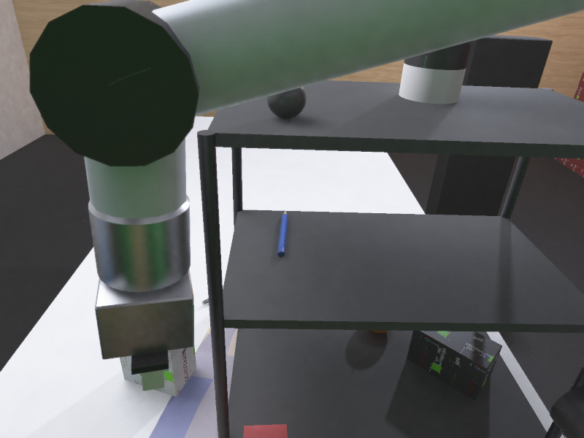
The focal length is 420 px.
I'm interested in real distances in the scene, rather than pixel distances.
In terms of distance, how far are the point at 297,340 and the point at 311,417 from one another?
0.511ft

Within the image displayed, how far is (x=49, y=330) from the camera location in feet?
2.535

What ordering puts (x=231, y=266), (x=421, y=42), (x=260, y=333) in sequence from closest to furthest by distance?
(x=421, y=42) → (x=231, y=266) → (x=260, y=333)

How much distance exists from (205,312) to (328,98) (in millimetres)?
511

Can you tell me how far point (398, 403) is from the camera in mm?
650

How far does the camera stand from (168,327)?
10.22 inches

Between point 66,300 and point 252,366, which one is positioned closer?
point 252,366

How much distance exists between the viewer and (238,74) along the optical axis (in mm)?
203

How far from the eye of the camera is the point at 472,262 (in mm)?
608

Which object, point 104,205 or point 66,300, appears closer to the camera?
point 104,205

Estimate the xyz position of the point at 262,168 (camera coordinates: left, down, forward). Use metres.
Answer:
(0.107, -0.181, 1.508)

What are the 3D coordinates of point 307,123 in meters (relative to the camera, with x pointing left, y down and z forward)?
(-0.016, -0.096, 0.416)

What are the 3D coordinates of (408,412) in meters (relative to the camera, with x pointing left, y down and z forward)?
(-0.178, 0.296, 0.637)

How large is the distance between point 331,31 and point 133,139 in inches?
4.19

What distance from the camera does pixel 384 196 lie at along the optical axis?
134.9 centimetres

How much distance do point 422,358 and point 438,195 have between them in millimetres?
1667

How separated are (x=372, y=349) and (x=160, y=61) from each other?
0.672 meters

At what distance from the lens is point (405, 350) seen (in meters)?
0.749

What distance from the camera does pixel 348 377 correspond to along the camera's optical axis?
69.1 centimetres

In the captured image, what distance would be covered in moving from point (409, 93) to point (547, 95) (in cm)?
22.1

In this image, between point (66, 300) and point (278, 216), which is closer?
point (278, 216)

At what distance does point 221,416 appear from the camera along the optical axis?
1.811ft

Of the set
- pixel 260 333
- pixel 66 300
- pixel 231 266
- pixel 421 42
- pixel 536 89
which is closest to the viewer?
pixel 421 42
